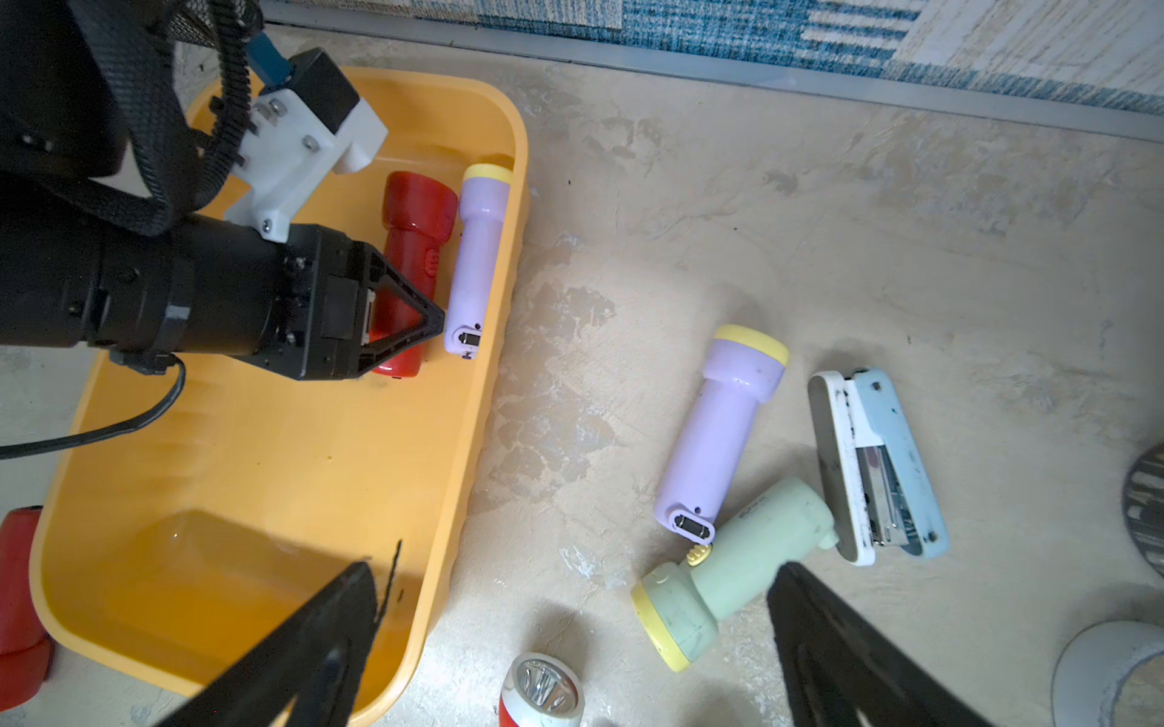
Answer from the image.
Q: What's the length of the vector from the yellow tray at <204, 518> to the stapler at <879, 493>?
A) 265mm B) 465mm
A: B)
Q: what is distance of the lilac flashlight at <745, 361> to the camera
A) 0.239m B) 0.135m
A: A)
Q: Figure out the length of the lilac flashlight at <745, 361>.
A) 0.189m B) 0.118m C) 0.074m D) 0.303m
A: B)
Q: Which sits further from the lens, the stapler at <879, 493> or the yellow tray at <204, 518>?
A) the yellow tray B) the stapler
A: A)
